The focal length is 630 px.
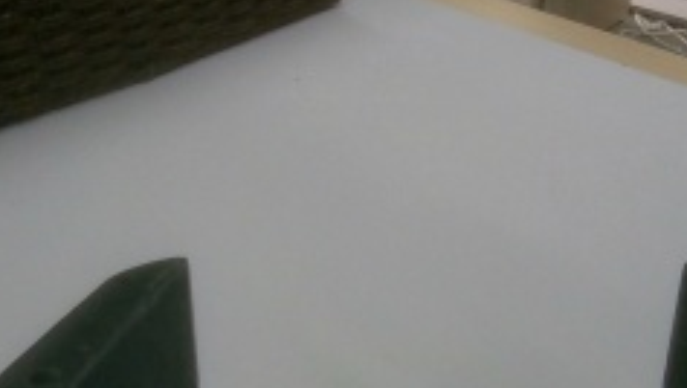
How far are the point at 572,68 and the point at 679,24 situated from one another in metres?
2.064

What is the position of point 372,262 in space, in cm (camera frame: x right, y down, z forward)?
(1.4, 3.1, 28.7)

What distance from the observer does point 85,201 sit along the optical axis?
32.7 centimetres

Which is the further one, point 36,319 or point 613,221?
point 613,221

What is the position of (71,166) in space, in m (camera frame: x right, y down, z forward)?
(-0.148, -0.014, 0.352)

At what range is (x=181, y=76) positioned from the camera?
0.436 m

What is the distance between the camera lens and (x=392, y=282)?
27.5 centimetres

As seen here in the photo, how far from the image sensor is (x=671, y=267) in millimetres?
279

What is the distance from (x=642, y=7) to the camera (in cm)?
225.0

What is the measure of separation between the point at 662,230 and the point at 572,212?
0.043 m

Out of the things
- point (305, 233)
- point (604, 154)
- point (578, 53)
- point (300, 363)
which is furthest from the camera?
point (578, 53)

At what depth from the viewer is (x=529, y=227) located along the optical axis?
30.3 centimetres

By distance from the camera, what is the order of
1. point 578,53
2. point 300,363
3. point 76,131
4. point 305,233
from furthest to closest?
1. point 578,53
2. point 76,131
3. point 305,233
4. point 300,363

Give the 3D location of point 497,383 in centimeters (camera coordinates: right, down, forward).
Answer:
(5.8, 7.2, 23.0)

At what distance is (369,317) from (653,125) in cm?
23.3

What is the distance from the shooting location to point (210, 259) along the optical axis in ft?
0.952

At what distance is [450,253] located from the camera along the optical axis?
0.952 ft

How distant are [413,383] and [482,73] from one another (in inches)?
10.37

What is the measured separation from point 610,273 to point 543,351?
59 mm

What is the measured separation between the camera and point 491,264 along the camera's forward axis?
0.283m

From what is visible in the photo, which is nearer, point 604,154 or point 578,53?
point 604,154

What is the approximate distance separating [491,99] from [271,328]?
226mm
